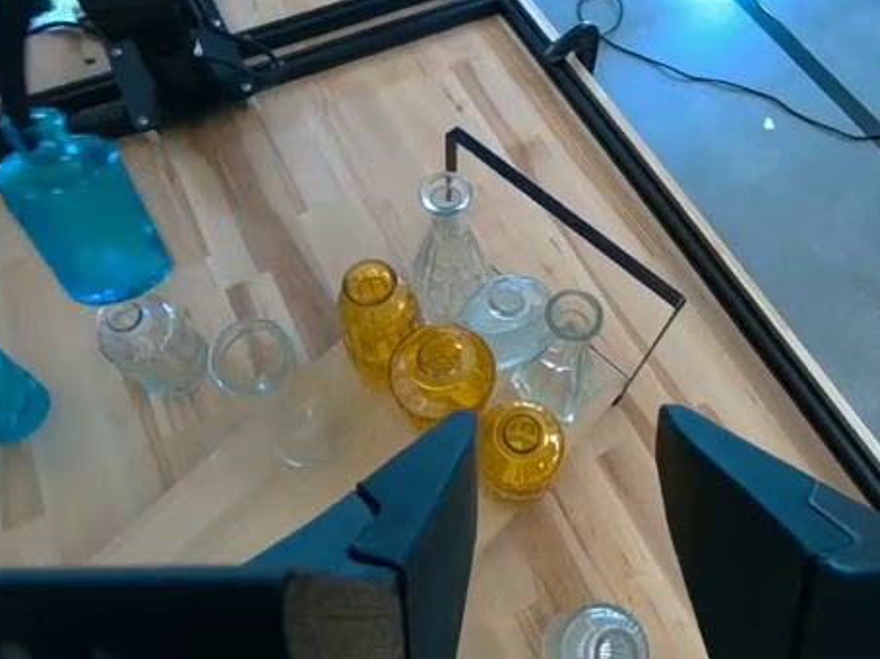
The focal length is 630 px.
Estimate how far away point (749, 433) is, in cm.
54.8
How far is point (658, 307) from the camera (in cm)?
59.7
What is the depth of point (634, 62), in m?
1.95
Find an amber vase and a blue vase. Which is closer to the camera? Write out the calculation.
Amber vase: at (378, 316), depth ~ 41.9 cm
Blue vase: at (64, 188), depth ~ 33.2 cm
Depths: 33.2 < 41.9
Closer: blue vase
